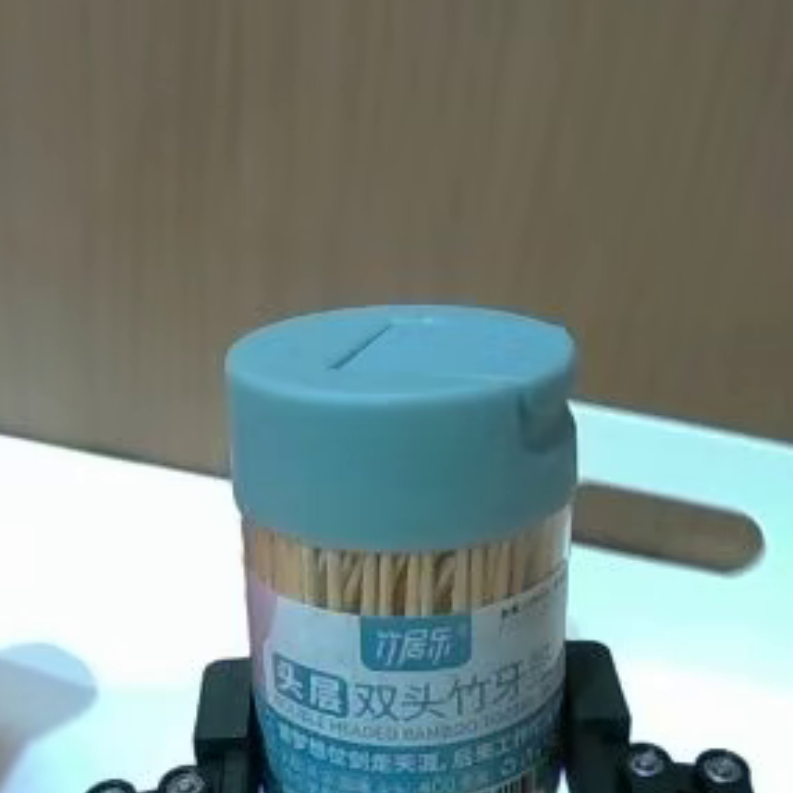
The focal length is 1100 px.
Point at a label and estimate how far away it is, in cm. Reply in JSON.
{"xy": [408, 725], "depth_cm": 13.1}
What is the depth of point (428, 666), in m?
0.128
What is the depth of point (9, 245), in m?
0.504
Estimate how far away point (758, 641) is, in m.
0.415
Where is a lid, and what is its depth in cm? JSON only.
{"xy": [392, 431], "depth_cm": 11.9}
